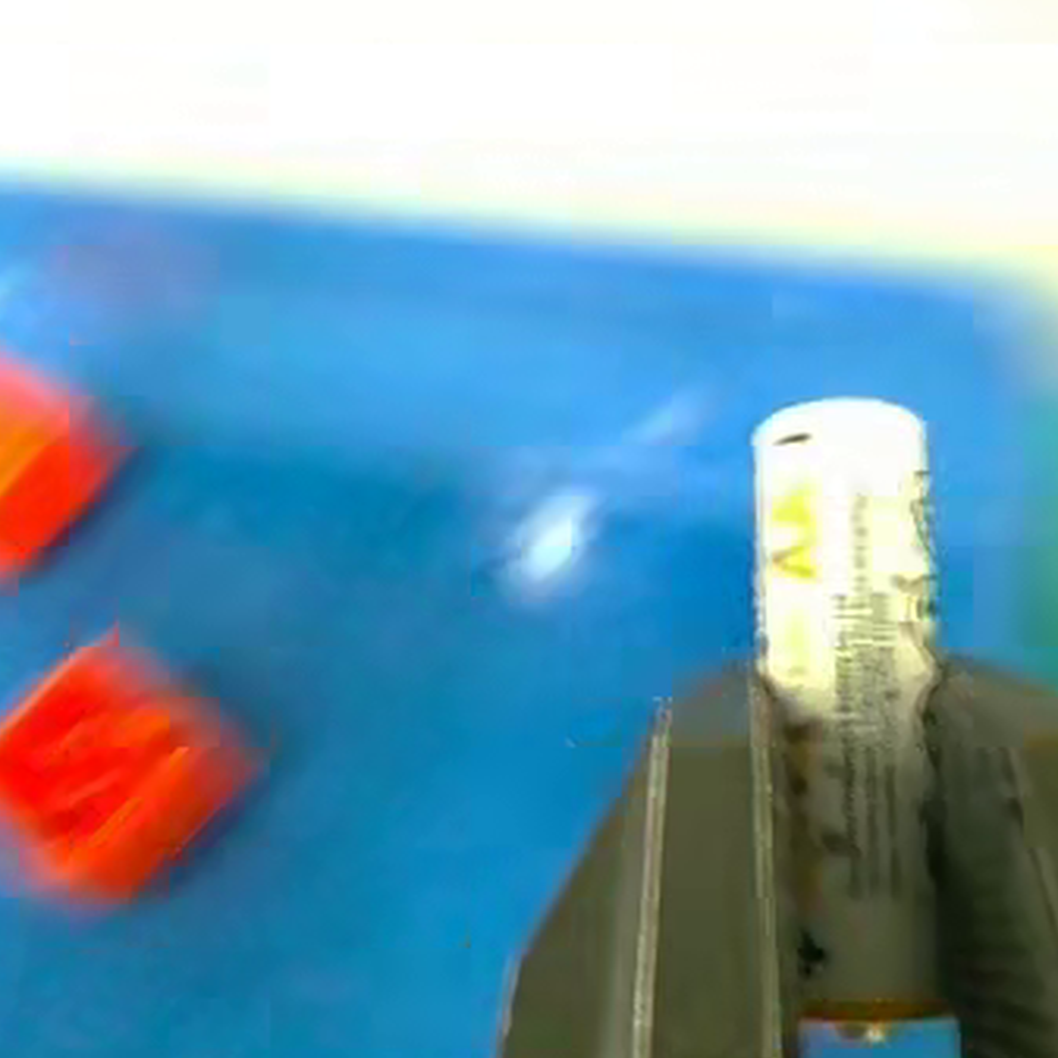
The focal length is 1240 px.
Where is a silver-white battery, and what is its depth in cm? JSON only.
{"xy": [842, 469], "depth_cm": 9.6}
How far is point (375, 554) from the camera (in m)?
0.230
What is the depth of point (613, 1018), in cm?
6.2
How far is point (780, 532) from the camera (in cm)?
9.7
